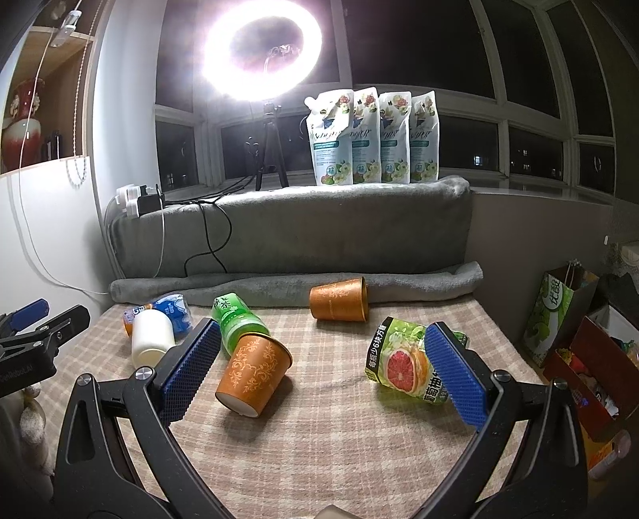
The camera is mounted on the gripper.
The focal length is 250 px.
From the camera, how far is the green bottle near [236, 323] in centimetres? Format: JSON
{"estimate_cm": 29.3}

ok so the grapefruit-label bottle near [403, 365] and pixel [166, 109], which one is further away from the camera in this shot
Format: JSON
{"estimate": "pixel [166, 109]"}

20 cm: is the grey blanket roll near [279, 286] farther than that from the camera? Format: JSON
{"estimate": true}

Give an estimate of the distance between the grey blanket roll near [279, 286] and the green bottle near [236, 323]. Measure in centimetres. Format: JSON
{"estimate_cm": 14.5}

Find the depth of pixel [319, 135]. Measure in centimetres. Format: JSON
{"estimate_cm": 49.9}

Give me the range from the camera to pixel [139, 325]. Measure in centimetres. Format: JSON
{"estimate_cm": 27.4}

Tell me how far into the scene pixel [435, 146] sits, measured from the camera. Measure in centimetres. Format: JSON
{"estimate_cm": 46.6}

